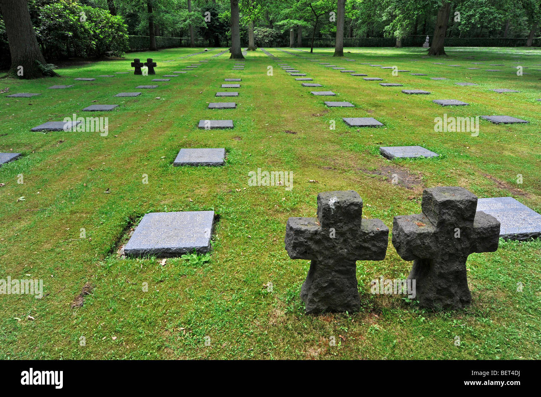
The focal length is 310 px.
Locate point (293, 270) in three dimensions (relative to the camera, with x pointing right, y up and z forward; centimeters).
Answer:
(20, -65, 281)

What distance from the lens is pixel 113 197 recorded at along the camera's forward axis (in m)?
4.06

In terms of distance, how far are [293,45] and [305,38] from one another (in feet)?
15.2

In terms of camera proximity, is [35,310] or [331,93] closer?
[35,310]

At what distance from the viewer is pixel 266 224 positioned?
11.5 feet

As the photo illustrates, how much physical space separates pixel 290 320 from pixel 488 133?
6538mm

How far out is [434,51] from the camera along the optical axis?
27719mm

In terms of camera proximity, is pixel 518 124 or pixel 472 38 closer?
pixel 518 124

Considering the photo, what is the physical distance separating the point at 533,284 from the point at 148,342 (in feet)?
9.99

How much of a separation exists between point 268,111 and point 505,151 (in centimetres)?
531

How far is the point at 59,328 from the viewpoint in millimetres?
2236

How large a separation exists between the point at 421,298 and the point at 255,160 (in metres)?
3.46

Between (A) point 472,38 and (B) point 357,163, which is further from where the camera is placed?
(A) point 472,38

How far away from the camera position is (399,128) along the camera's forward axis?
691 cm

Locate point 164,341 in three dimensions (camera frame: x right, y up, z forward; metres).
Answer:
(-0.72, -0.98, 2.14)

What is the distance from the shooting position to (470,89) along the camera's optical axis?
11.3 meters

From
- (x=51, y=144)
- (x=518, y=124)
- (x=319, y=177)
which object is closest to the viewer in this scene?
(x=319, y=177)

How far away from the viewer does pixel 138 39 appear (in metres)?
33.8

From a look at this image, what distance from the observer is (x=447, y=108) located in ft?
28.0

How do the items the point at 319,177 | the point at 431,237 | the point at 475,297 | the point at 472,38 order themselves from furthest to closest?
the point at 472,38, the point at 319,177, the point at 475,297, the point at 431,237

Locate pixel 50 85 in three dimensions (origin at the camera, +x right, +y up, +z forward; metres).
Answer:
(-8.39, 4.33, 11.97)

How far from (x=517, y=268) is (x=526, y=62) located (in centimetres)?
2721

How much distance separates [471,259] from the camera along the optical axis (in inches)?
116
